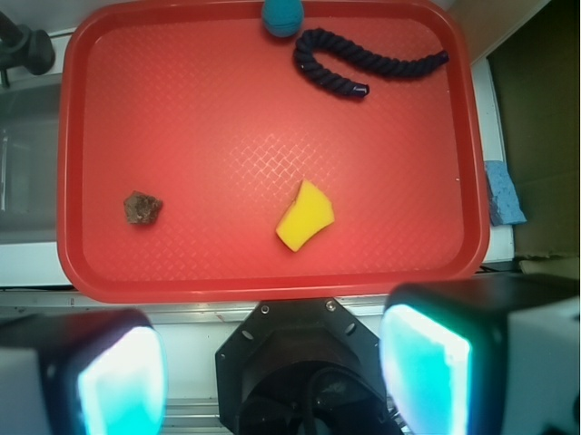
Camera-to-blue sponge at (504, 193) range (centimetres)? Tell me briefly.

29.2 centimetres or so.

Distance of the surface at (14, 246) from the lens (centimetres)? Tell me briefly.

Somewhere near 28.8 centimetres.

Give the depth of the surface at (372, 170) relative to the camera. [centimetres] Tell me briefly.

I'd estimate 29.8 centimetres.

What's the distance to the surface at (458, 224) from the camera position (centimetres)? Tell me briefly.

Around 29.6 centimetres.

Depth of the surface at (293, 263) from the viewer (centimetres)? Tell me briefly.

That's 29.0 centimetres.

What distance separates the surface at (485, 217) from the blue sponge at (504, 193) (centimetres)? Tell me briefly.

Just about 3.8 centimetres.

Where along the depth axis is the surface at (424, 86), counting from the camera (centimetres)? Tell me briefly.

Looks like 30.5 centimetres.

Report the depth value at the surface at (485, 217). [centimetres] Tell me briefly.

28.5 centimetres from the camera.

